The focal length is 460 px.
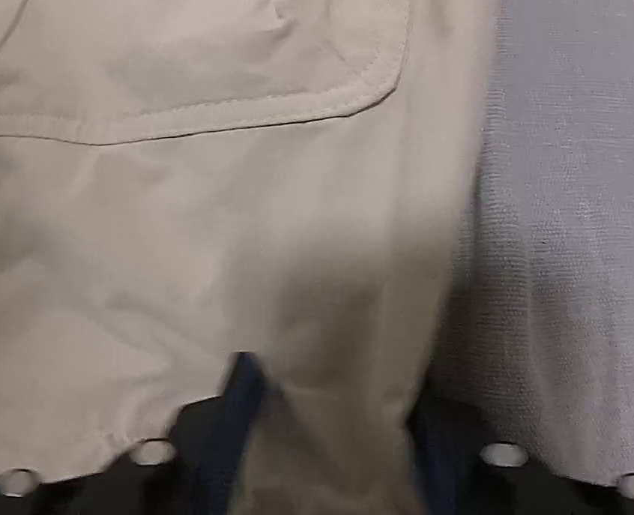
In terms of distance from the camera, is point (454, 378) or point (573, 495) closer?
point (573, 495)

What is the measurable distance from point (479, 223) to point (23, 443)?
6.23 inches

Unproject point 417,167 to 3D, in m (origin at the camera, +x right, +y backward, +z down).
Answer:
(0.024, -0.106, -0.021)

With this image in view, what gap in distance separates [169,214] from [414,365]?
7.6cm

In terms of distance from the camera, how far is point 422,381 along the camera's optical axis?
3.88 inches

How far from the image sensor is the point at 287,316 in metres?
0.112

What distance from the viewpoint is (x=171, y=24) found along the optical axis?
0.420ft

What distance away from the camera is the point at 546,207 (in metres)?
0.112

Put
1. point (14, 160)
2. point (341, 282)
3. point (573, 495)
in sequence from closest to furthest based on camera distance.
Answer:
point (573, 495), point (341, 282), point (14, 160)

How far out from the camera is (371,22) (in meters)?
0.115

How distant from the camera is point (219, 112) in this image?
4.85 inches

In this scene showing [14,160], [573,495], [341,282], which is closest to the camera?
[573,495]

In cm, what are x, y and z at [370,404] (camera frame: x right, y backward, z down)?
(1.2, -9.9, 3.3)

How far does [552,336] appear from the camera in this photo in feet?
0.353

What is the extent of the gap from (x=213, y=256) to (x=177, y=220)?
0.049 feet

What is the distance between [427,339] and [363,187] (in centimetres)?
3.9

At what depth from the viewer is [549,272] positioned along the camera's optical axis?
110 mm

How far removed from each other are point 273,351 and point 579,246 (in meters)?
0.085

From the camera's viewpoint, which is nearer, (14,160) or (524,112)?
(524,112)

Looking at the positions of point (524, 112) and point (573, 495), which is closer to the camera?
point (573, 495)

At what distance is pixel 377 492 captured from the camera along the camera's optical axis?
0.098 m

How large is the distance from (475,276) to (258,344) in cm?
5.7

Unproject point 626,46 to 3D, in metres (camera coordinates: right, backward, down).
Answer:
(0.102, -0.116, -0.070)
